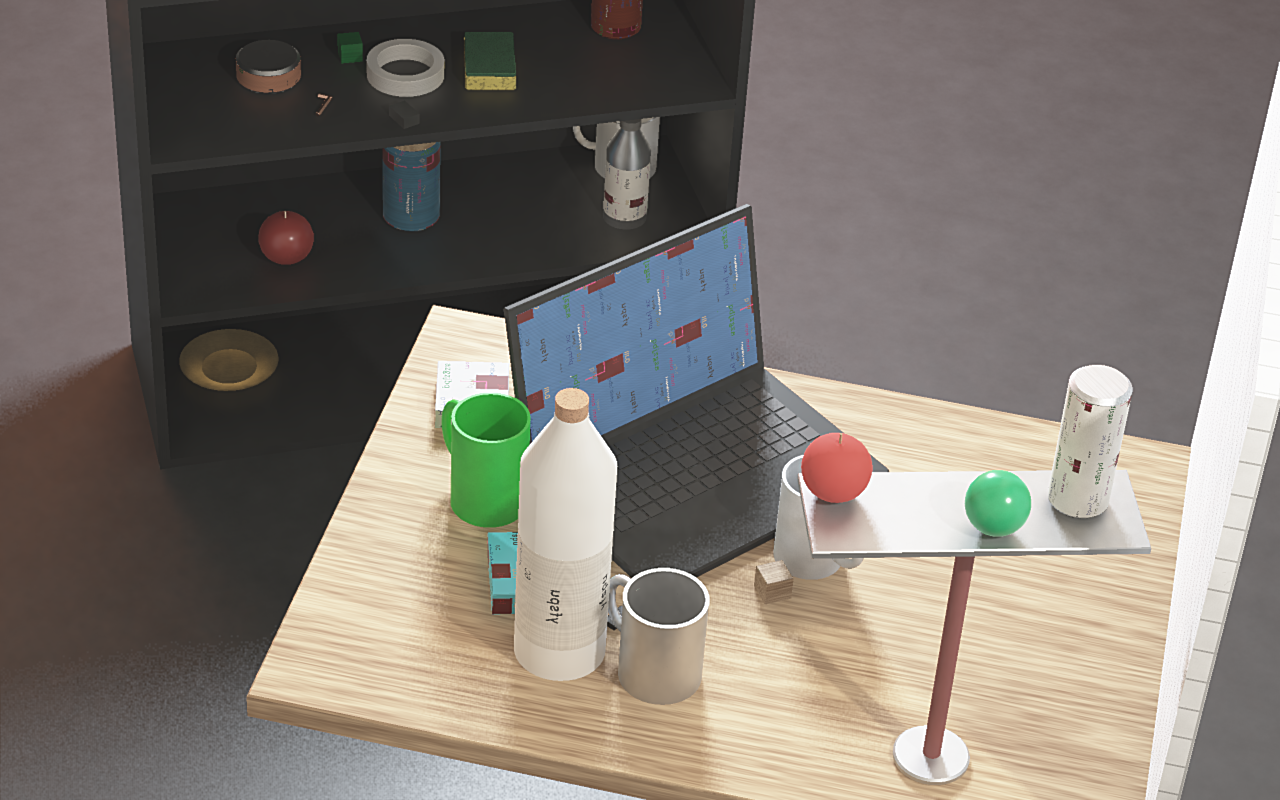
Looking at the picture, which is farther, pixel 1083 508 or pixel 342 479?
pixel 342 479

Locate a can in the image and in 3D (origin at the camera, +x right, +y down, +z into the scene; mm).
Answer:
(1089,441), at (378, 35, 2430)

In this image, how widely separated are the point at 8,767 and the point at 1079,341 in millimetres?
1719

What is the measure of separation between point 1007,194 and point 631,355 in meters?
1.774

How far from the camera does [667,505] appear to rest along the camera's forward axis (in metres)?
2.921

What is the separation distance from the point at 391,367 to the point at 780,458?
129.9cm

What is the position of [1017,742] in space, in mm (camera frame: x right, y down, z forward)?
(354, 321, 2710)

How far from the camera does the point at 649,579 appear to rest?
8.927 feet

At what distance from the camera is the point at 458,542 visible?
2881mm

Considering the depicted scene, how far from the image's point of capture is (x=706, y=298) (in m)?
3.014

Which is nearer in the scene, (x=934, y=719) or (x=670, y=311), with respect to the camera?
(x=934, y=719)

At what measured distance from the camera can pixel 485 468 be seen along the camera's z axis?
285.0 centimetres

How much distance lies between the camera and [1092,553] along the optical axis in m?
2.465

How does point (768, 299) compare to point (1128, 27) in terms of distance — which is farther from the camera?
point (1128, 27)

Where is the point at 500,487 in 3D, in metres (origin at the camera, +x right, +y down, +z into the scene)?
(-0.138, 0.087, 2.869)

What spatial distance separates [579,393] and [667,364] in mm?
439

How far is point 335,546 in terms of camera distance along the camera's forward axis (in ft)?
9.406

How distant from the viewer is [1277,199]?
2416 mm
